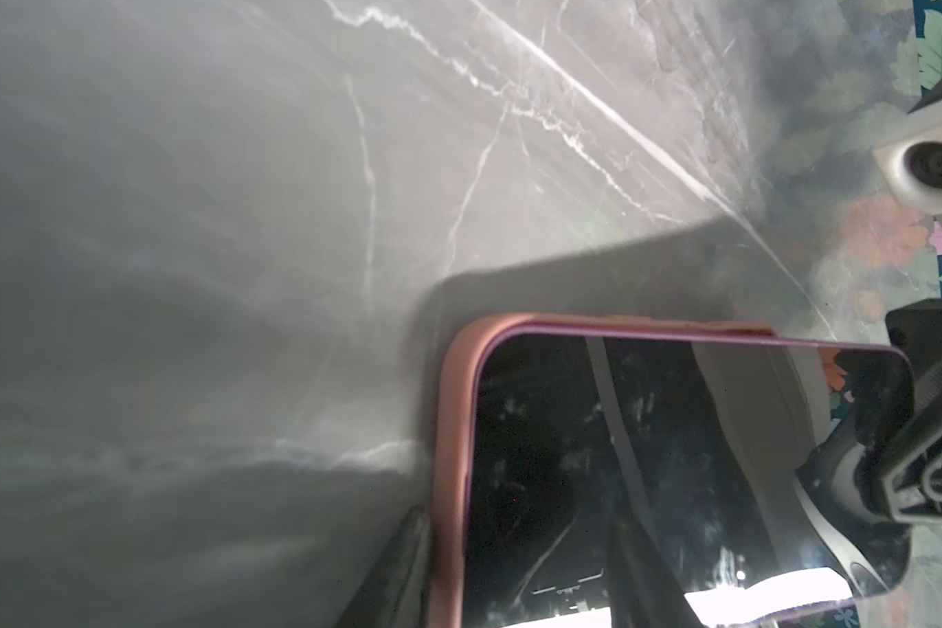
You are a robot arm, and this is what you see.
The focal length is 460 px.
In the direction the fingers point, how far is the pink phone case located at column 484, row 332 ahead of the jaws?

21 mm

